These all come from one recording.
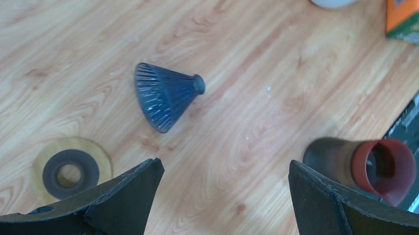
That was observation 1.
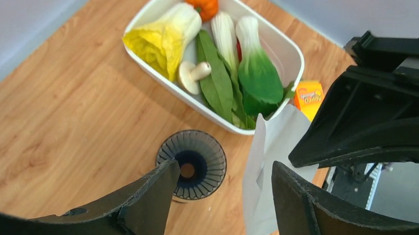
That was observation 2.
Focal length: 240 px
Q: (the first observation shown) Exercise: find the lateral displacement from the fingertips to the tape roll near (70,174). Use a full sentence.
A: The side-to-side move that centers the gripper on the tape roll near (70,174) is 0.209 m left.
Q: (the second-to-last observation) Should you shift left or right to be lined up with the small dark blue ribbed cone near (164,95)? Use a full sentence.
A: Horizontally, the small dark blue ribbed cone near (164,95) is offset from the gripper to the left.
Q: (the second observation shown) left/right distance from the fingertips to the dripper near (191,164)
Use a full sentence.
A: Lining my fingers up with the dripper near (191,164) takes a sideways move of 0.053 m left.
